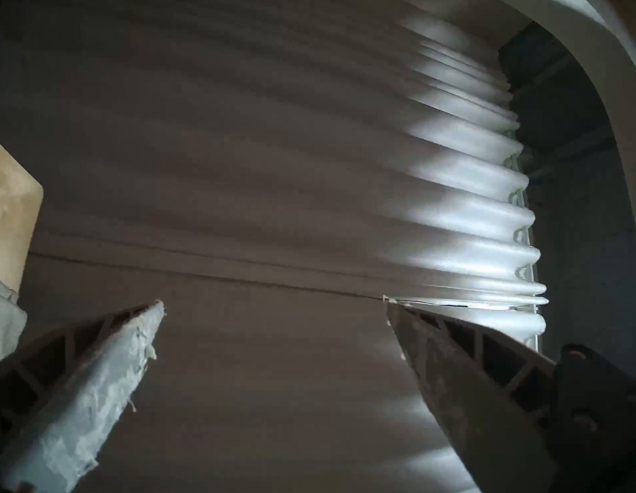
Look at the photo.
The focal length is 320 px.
Which is at less depth: point (534, 317) or point (253, 41)?
point (253, 41)
what is distance of point (588, 223) to the camera
3.10 metres
Camera distance of point (274, 369)?
1.10 metres
From where this photo was taken, how far away is point (133, 12)?
1.10 metres
Give the depth of point (373, 428) relative to the camera.
1.22 metres
How far is point (389, 370) from where the picture was taken?
1.29 metres
